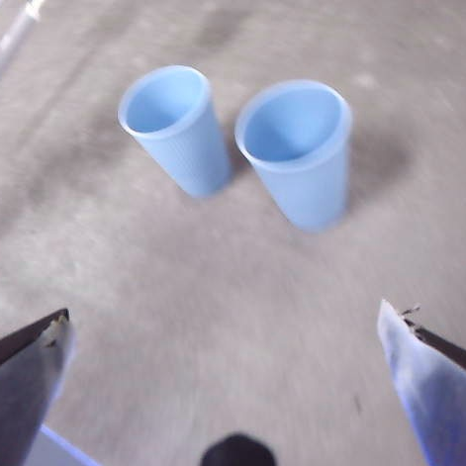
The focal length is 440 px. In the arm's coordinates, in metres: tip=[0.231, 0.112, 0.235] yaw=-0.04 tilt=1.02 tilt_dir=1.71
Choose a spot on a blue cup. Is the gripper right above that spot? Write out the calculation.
Blue cup: pixel (293, 131)
Spot straight below the gripper: (312, 456)
Gap right in the picture: about 0.016 m (measured parallel to the ground, though from here the point appears left of the landing spot)
Gap up in the picture: about 0.236 m
Picture right, in the arm's axes = (cos(yaw), sin(yaw)) = (cos(-0.04), sin(-0.04)) = (0.999, -0.040)
Picture up, in the arm's axes = (-sin(yaw), cos(yaw)) = (0.040, 0.999)
Move = gap right * picture right + gap up * picture up = 0.016 * (0.999, -0.040) + 0.236 * (0.040, 0.999) = (0.025, 0.235) m
Goal = tip + move = (0.231, 0.112) + (0.025, 0.235) = (0.256, 0.347) m
Distance to move = sqrt(0.025^2 + 0.235^2) = 0.236 m
Lined up (within 0.02 m)? 0.236 >= 0.02, so no
